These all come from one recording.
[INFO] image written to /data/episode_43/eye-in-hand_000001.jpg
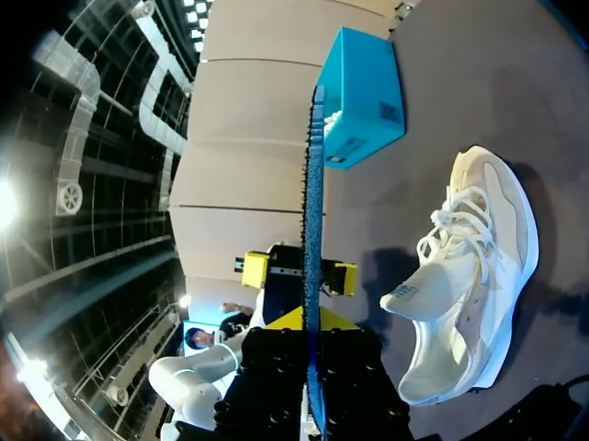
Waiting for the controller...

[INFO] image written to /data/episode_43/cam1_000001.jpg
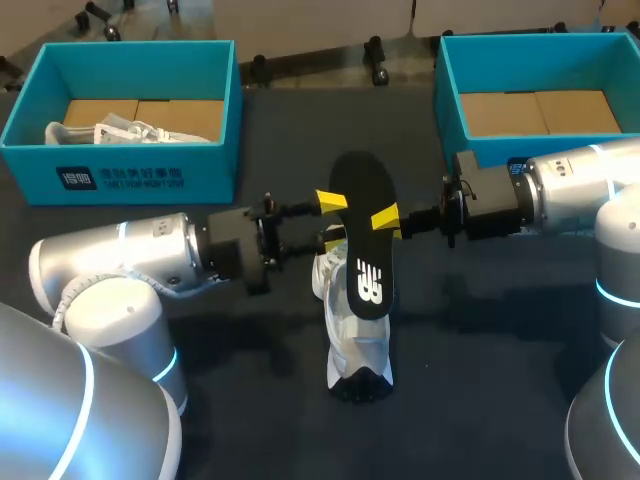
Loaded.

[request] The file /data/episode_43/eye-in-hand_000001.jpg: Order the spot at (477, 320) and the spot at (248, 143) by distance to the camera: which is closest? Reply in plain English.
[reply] The spot at (477, 320) is nearer the lens.
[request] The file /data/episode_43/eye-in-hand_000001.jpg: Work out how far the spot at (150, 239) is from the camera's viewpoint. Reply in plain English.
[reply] The camera is 5154 mm from the spot at (150, 239).
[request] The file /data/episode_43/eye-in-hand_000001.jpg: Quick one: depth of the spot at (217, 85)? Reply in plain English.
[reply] Maybe 1549 mm.
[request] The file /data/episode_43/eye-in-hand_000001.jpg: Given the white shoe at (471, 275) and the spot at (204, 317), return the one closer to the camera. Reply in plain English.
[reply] It's the white shoe at (471, 275).
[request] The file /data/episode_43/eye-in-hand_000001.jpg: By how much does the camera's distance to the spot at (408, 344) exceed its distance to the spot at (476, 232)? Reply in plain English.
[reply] Estimated 163 mm.
